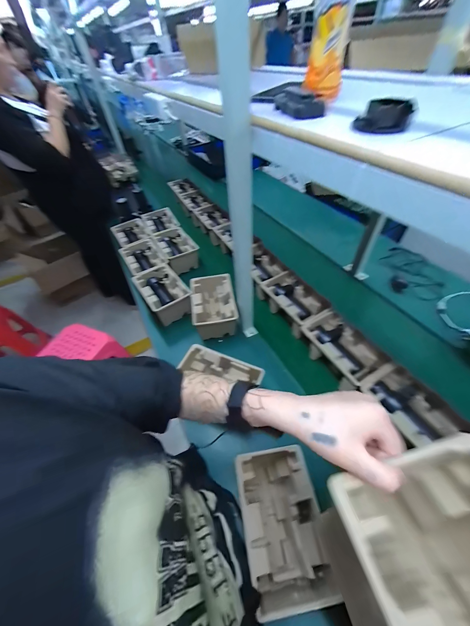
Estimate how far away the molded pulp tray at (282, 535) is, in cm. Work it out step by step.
Edges: (260, 451), (302, 614)
Physical size: about 33.6 cm
Apparent size = sqrt((302 - 260)^2 + (614 - 451)^2) = 168 px
Focal length: about 240 px
Depth = focal length * physical size / apparent size = 240 * 33.6 / 168 = 48.0 cm
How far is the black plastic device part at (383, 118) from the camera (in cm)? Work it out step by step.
Edges: (354, 119), (411, 119)
Physical size: about 7.1 cm
Apparent size = 411 - 354 = 57 px
Depth = focal length * physical size / apparent size = 240 * 7.1 / 57 = 29.9 cm
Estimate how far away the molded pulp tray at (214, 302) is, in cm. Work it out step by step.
Edges: (214, 275), (214, 338)
Physical size: about 22.9 cm
Apparent size = 338 - 275 = 63 px
Depth = focal length * physical size / apparent size = 240 * 22.9 / 63 = 87.2 cm
